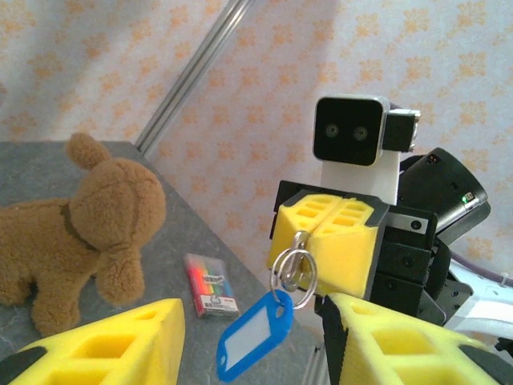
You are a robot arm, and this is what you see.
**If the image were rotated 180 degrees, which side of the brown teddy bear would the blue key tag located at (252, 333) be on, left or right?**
left

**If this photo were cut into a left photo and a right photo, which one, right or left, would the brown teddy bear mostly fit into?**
left

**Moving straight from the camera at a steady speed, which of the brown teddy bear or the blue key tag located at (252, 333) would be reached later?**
the brown teddy bear

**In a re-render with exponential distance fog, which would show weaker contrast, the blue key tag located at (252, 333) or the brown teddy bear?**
the brown teddy bear

